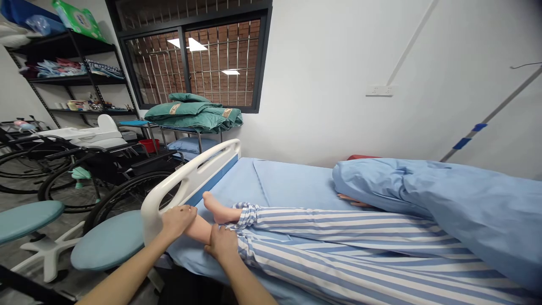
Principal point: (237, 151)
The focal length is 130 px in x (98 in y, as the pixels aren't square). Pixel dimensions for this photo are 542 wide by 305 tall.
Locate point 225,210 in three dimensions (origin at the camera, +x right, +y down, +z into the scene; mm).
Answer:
(-47, 296, 500)

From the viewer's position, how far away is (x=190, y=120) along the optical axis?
3.831ft

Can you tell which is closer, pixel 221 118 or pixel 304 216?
pixel 304 216

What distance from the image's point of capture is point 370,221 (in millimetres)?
452

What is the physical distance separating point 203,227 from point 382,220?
0.61m

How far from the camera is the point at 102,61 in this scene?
154.7 cm

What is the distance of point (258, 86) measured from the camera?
130.7cm

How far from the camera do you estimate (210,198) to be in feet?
1.62

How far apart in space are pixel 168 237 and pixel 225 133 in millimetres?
1386

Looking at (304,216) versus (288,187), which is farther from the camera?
(288,187)

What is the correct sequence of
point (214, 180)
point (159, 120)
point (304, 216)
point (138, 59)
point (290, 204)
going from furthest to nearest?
point (138, 59) → point (159, 120) → point (214, 180) → point (290, 204) → point (304, 216)

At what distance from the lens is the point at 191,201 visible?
569mm

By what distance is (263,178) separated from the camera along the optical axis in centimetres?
84.1

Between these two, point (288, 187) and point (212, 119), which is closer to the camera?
point (288, 187)

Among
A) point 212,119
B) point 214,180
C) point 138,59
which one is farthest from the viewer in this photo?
point 138,59

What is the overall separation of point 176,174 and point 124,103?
2493 millimetres

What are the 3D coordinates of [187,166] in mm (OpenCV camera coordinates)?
(-196, 74, 513)

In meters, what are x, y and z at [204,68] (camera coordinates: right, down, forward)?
(-0.539, -1.813, 2.160)

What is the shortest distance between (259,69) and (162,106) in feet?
3.38

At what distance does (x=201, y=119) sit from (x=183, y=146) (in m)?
0.67

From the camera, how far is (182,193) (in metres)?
0.51

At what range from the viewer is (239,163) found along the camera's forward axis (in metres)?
1.04

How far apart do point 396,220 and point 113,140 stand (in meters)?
2.01
